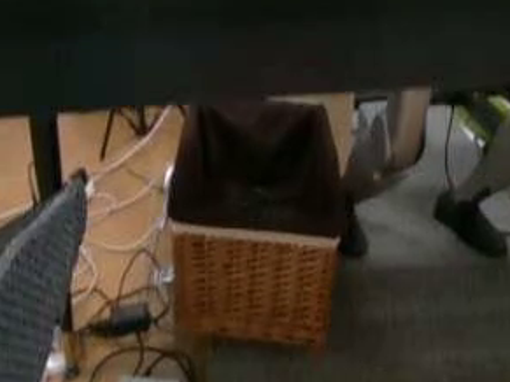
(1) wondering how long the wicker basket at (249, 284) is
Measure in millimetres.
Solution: ~283 millimetres
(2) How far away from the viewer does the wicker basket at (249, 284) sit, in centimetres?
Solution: ~104.0 centimetres
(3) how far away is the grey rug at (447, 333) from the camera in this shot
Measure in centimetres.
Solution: ~110.5 centimetres
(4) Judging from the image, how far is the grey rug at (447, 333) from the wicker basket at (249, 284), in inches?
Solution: ~15.7 inches
